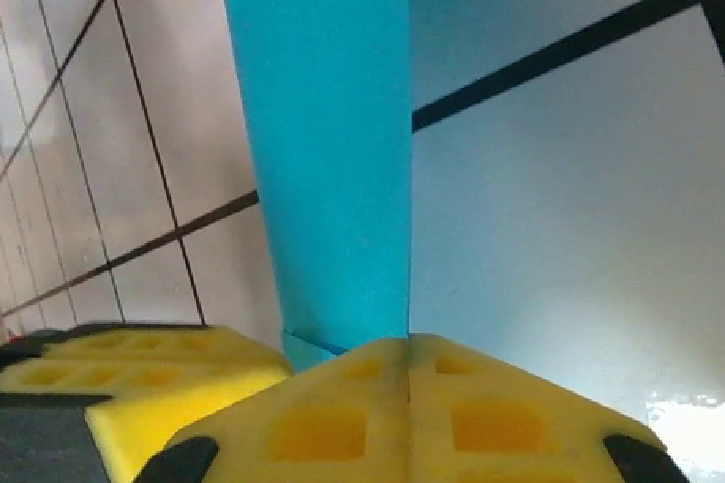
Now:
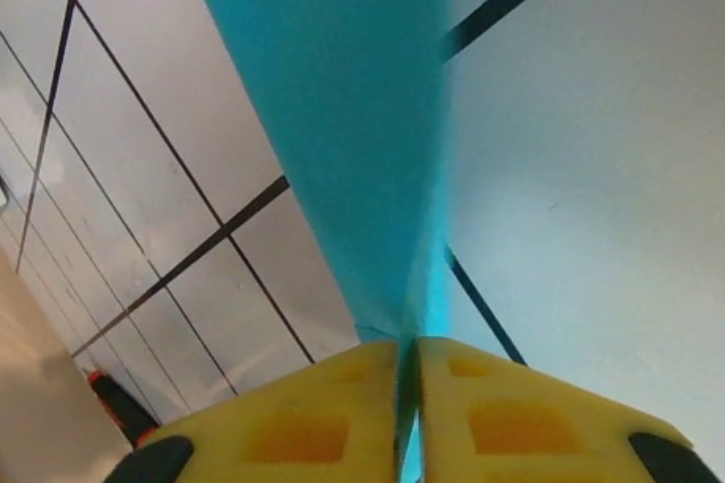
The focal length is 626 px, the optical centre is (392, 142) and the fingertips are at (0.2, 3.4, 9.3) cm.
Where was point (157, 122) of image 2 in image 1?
[149, 118]
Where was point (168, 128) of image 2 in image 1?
[157, 127]
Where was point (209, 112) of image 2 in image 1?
[198, 126]
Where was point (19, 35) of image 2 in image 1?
[54, 1]
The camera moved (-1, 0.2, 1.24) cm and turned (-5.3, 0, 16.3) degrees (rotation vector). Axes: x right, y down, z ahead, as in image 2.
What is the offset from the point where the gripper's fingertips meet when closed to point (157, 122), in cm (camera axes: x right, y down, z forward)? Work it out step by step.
In image 1: (149, 118)
Lens distortion: small
With the camera's turn undone = (149, 118) rotated by (5.3, 0, -16.3) degrees = (143, 130)
Parallax in x = 143 - 157 = -14 px
Pixels from centre = 143 - 392 = -249 px
Depth = (focal length · move right - pixels from centre · move ahead) / parallax = (626 · (-1) - (-249) · 1.24) / (-14) = (-626 - (-308.76)) / (-14) = -317.24 / (-14) = 22.7 cm
Right of the camera = (x - centre x) · depth / focal length = (157 - 392) · 22.7 / 626 = -8.5 cm
Down from the camera = (y - centre y) · depth / focal length = (122 - 142) · 22.7 / 626 = -0.7 cm
From the fingertips = (right, down, depth) - fingertips = (-8.5, -0.7, 22.7) - (0.2, 3.4, 9.3) = (-8.7, -4.1, 13.4) cm
Is that point where the fingertips would close? no
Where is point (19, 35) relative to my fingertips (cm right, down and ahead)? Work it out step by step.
In image 1: (54, 1)
Lens distortion: small
With the camera's turn undone = (54, 1) rotated by (5.3, 0, -16.3) degrees = (13, 43)
Parallax in y = 43 - 35 = 8 px, too small to triangulate
Depth by eye ≈ 28.1 cm
Right of the camera ≈ -16.9 cm
Down from the camera ≈ -4.9 cm
From the fingertips = (right, down, depth) - fingertips = (-16.9, -4.9, 28.1) - (0.2, 3.4, 9.3) = (-17.1, -8.3, 18.8) cm
Is that point where the fingertips would close? no
